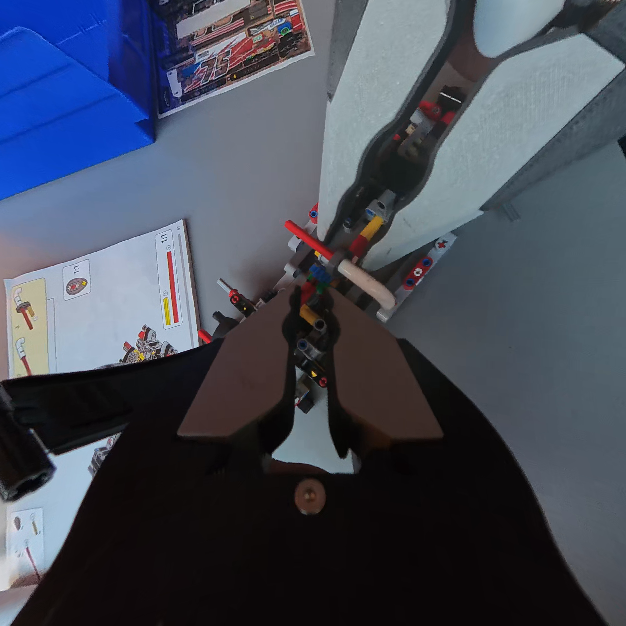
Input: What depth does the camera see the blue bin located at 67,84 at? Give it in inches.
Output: Approximately 7.4 inches.
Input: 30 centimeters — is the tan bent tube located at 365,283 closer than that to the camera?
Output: Yes.
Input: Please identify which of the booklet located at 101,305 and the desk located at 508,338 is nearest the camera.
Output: The desk.
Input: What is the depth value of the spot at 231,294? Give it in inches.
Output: Approximately 6.9 inches.
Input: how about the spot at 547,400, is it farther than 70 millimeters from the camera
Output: Yes.
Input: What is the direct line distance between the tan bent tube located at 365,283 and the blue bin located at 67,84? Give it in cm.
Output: Approximately 25.9 centimeters.
